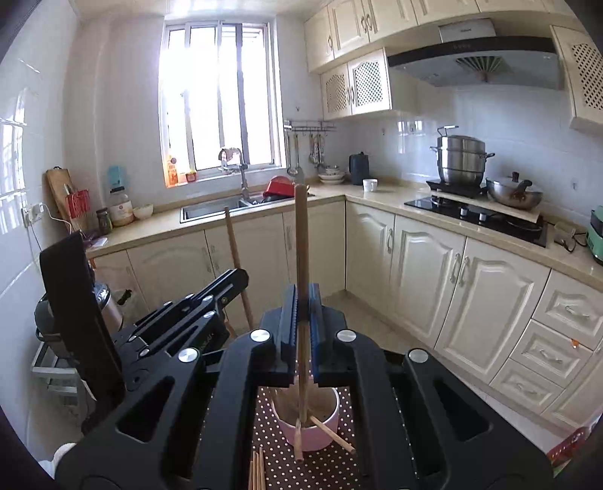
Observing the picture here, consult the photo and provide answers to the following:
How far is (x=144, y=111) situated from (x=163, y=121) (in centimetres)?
18.4

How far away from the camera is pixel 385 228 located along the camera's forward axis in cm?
123.7

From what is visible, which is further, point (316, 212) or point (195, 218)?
point (316, 212)

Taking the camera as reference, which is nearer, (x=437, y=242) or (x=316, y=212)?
(x=437, y=242)

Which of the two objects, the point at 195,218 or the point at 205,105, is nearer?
the point at 195,218

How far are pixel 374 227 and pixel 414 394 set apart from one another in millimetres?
1322

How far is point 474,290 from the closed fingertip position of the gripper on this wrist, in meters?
1.021

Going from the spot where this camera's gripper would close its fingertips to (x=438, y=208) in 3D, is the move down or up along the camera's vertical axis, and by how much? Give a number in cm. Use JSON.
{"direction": "up", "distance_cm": 16.4}

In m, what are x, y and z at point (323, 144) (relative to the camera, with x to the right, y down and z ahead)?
(0.193, -0.809, 2.008)

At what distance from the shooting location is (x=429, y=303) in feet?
3.417

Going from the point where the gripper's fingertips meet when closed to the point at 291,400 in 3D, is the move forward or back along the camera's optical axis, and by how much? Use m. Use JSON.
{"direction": "forward", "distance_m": 0.099}

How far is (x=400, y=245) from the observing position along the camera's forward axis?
3.808 feet

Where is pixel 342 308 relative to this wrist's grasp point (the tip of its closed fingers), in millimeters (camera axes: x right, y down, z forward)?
(296, 512, 1486)

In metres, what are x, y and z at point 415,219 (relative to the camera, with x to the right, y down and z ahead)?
(0.552, -0.065, 1.035)

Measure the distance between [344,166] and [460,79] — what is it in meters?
1.347

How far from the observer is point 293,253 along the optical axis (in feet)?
4.621

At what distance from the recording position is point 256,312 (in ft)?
4.586

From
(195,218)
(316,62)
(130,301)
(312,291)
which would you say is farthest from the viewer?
(316,62)

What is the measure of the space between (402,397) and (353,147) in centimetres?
232.3

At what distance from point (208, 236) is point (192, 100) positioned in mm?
1188

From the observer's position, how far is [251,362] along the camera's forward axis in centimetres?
6.5

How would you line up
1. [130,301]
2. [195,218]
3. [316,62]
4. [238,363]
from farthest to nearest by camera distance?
[316,62] > [195,218] > [130,301] > [238,363]

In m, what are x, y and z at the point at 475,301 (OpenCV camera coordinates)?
(0.771, 0.304, 0.785)

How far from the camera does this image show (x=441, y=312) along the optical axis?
0.972 metres

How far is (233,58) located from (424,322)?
7.861 ft

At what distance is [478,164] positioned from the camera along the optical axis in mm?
882

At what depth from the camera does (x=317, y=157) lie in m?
2.007
